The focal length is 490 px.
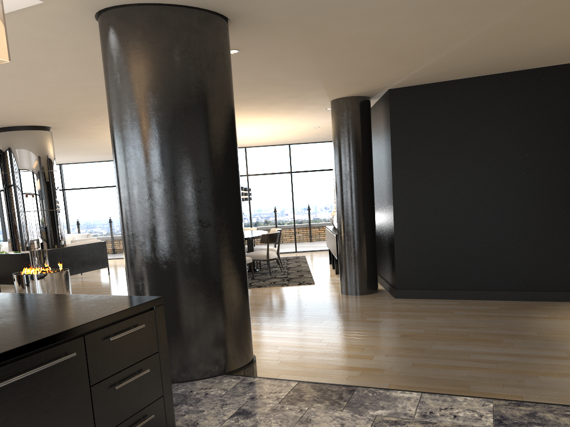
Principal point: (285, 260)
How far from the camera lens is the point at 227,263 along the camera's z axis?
351cm

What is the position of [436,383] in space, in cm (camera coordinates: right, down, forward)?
(114, 93, 368)

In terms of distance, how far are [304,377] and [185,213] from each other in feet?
5.45

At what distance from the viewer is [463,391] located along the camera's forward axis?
352 centimetres

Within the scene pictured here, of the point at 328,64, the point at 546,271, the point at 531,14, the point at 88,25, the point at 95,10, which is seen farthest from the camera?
the point at 546,271

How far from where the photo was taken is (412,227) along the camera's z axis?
6.42m

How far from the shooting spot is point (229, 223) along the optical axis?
11.5 feet

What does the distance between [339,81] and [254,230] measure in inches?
208

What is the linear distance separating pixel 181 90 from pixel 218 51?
41 cm

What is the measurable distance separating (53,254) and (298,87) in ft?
20.0

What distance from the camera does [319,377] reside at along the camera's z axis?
156 inches

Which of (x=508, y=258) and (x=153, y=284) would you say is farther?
(x=508, y=258)

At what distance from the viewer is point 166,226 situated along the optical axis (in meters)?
3.31

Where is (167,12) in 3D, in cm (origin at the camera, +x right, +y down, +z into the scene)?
(-75, -160, 316)

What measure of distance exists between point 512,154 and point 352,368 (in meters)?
3.50

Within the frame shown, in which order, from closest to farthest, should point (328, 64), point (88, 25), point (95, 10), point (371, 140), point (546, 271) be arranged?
1. point (95, 10)
2. point (88, 25)
3. point (328, 64)
4. point (546, 271)
5. point (371, 140)

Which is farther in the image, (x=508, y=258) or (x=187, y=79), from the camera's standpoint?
(x=508, y=258)

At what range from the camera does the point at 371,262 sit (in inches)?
274

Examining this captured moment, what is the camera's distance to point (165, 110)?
10.6 feet

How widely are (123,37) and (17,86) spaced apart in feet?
8.09

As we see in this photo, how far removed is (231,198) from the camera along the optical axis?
352 cm

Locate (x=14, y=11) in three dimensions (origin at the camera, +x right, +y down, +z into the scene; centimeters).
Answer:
(-171, -157, 310)

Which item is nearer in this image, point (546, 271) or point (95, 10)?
point (95, 10)
